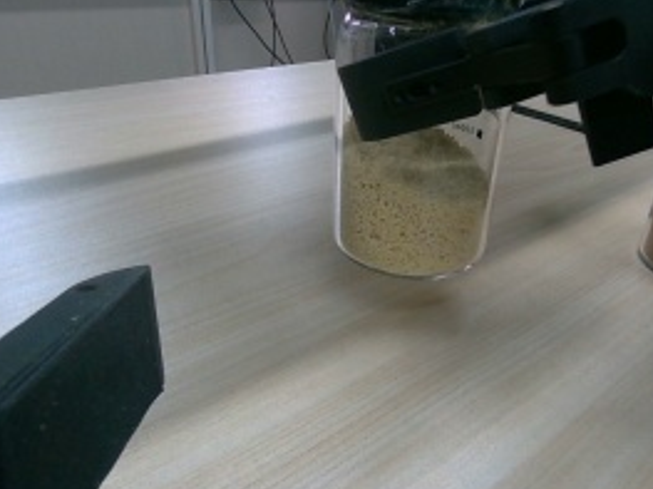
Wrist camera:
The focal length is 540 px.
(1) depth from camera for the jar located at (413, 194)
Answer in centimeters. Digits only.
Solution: 19.3
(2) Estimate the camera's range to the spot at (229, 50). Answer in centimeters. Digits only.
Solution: 171.0
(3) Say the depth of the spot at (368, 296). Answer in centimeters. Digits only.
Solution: 22.6
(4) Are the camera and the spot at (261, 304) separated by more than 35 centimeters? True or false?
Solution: False.
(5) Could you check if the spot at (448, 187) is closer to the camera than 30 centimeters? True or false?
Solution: True.
